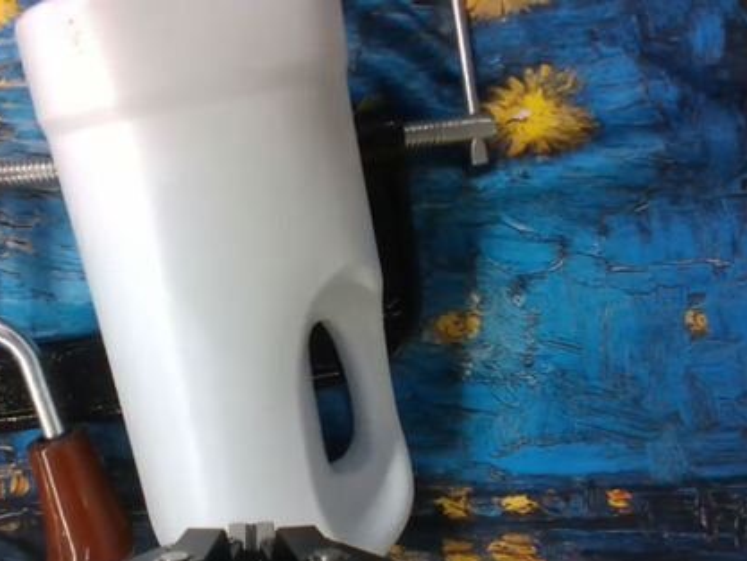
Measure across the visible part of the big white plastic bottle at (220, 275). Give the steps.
Physical span ~ 11.8 cm
Edges: (94, 294), (374, 252)
Span in the image = sqrt((374 - 94)**2 + (294 - 252)**2) = 283 px
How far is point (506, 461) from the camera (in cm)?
42.6
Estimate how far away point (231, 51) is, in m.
0.295
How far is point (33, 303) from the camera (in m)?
0.421
